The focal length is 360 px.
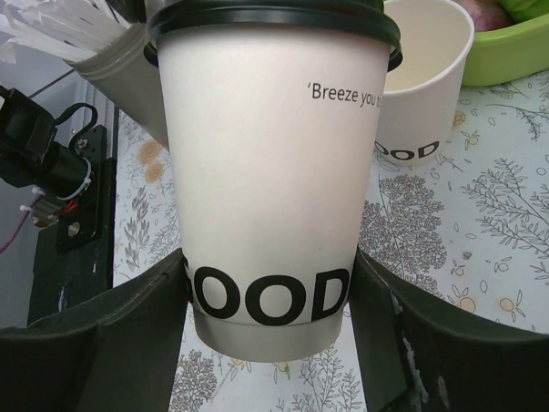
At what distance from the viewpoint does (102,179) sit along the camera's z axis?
0.48m

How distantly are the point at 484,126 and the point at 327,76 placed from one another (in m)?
0.27

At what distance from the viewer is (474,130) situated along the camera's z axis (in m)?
0.30

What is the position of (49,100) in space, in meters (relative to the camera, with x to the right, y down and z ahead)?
(-0.423, -0.198, 0.667)

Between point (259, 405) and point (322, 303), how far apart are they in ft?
0.66

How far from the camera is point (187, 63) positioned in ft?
0.32

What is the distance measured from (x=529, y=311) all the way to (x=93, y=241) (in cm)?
44.5

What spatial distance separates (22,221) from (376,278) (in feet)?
1.89

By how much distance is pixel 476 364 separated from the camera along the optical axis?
0.05 metres

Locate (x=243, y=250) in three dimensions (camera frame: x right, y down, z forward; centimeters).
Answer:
(-0.9, 1.3, 10.9)

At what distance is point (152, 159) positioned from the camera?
1.521ft

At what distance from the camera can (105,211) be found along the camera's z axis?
454 millimetres

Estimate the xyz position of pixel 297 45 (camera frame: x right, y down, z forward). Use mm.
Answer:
(6, -41, 91)

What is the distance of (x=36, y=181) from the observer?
43.4 cm

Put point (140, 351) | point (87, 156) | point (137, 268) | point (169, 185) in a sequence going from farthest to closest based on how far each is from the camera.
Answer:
1. point (87, 156)
2. point (169, 185)
3. point (137, 268)
4. point (140, 351)

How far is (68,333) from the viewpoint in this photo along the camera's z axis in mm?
61

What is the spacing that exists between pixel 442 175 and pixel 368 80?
227 millimetres

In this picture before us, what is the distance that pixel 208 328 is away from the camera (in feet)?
0.41

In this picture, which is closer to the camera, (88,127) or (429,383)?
(429,383)

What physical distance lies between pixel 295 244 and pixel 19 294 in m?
0.49

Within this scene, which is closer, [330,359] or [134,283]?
[134,283]

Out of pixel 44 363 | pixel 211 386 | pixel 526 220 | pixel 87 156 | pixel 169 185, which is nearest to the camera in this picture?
pixel 44 363

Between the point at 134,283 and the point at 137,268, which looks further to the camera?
the point at 137,268
